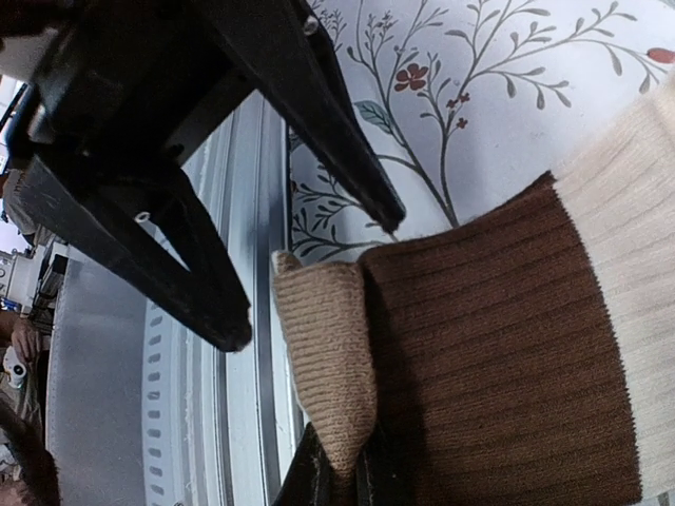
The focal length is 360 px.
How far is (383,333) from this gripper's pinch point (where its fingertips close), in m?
0.032

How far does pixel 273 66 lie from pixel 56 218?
0.232 ft

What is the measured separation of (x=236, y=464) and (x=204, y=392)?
0.038m

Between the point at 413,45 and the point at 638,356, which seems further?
the point at 413,45

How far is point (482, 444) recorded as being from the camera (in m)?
0.071

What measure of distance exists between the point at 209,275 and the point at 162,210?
3.3 cm

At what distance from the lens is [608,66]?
81mm

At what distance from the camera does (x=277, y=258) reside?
9.9cm

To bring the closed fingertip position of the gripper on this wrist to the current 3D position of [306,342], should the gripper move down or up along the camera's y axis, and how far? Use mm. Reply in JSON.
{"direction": "up", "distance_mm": 30}

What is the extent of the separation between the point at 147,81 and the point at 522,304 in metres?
0.113

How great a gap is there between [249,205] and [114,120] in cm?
8.9

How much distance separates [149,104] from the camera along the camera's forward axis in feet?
0.293

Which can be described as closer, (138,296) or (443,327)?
(443,327)

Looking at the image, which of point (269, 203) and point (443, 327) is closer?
point (443, 327)

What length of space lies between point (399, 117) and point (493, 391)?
0.327 ft

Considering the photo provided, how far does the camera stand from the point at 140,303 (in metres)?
0.216

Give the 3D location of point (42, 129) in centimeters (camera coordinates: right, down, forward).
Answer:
(-8.2, -3.4, 7.2)

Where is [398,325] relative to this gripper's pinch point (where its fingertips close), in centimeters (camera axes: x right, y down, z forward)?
(1.5, -3.2, 0.2)

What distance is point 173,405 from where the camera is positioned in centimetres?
16.0

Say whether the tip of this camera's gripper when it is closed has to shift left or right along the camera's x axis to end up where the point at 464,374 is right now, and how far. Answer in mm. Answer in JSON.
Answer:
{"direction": "right", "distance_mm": 29}

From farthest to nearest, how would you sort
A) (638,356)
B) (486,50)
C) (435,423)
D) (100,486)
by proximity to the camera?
(100,486) > (486,50) > (435,423) > (638,356)

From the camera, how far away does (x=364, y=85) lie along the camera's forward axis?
14.6 cm

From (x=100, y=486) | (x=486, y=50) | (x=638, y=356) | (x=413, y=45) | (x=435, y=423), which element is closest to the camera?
(x=638, y=356)

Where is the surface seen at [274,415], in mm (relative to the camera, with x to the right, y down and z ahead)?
(-24, 61, 122)

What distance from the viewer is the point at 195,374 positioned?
0.155m

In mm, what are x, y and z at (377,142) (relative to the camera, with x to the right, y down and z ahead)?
(14, -41, 131)

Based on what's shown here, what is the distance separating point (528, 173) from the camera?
0.092 meters
